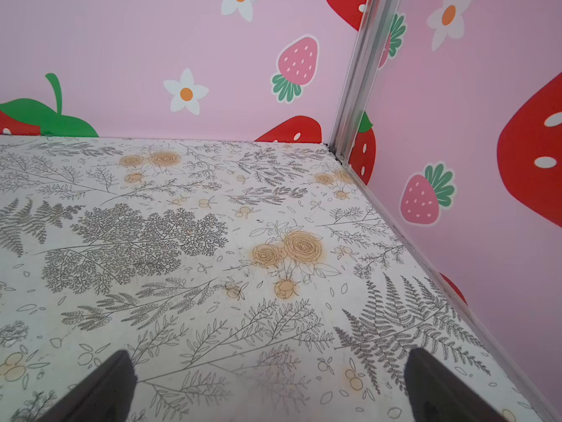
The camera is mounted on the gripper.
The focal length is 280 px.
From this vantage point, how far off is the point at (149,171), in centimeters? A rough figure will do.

35 centimeters

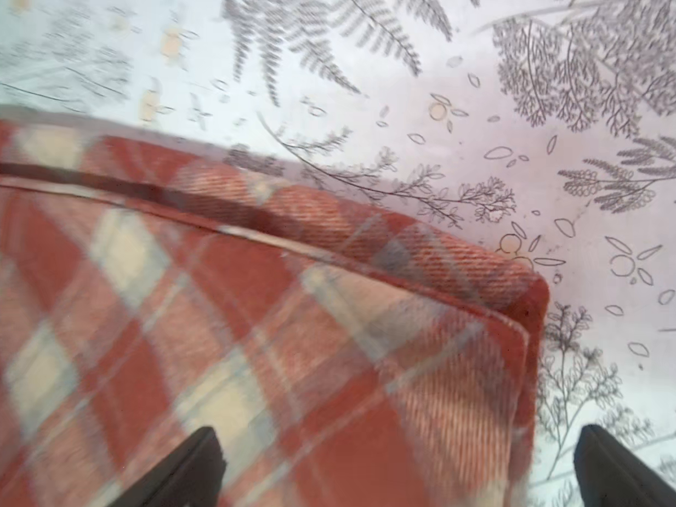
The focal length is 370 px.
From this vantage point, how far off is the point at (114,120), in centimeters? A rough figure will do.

23 centimeters

